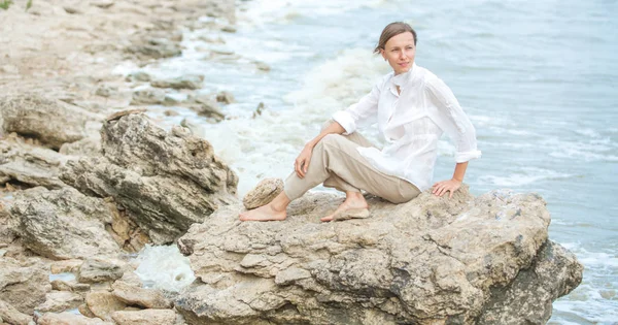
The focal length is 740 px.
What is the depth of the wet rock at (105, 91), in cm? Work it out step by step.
Edge pixels: (96, 88), (117, 93)
Real span ≈ 34.5 cm
Span in pixels = √((117 - 96)² + (93 - 88)²) = 22 px
Depth = focal length × real span / span in pixels = 740 × 34.5 / 22 = 1160.5 cm
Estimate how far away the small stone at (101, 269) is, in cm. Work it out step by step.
Edge pixels: (77, 270), (125, 270)
Real span ≈ 36.3 cm
Span in pixels = 125 - 77 = 48 px
Depth = focal length × real span / span in pixels = 740 × 36.3 / 48 = 559.6 cm
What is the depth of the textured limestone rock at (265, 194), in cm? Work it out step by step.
Edge pixels: (245, 209), (281, 179)
Real span ≈ 33.8 cm
Span in pixels = √((281 - 245)² + (209 - 179)²) = 47 px
Depth = focal length × real span / span in pixels = 740 × 33.8 / 47 = 532.2 cm
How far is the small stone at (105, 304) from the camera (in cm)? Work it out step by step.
Edge pixels: (84, 297), (125, 306)
Real span ≈ 29.6 cm
Span in pixels = √((125 - 84)² + (306 - 297)²) = 42 px
Depth = focal length × real span / span in pixels = 740 × 29.6 / 42 = 521.5 cm
